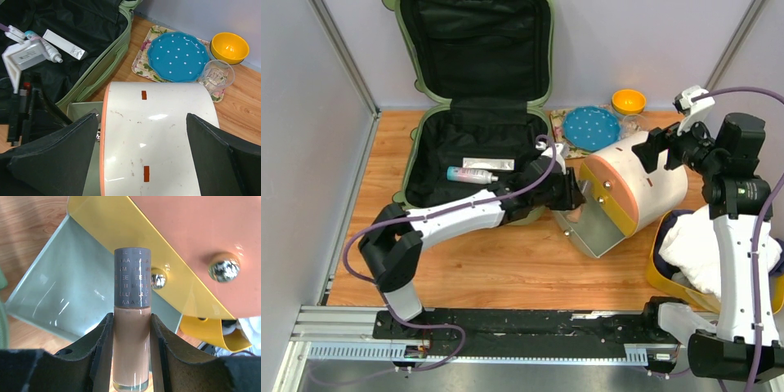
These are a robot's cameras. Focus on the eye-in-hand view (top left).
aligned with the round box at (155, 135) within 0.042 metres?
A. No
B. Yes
A
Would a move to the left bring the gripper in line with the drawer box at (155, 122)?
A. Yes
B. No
B
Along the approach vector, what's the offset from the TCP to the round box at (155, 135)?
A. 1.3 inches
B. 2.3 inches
A
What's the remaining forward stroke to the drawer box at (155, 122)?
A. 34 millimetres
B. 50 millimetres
B
